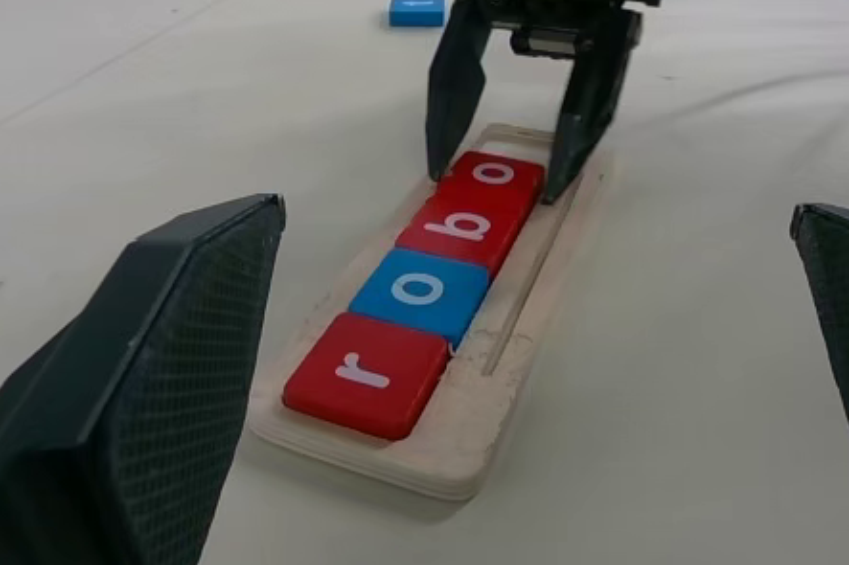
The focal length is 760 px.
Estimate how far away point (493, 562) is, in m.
0.155
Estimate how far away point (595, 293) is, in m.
0.231
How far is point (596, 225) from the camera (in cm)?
26.5
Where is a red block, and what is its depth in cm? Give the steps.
Position in the image: (368, 376)
Edges: (307, 354), (429, 393)
Size in pixels = sqrt((429 - 307)**2 + (393 - 354)**2) = 128 px
Actual size ~ 3.3 cm
Depth = focal length * actual size / size in pixels = 760 * 3.3 / 128 = 19.6 cm
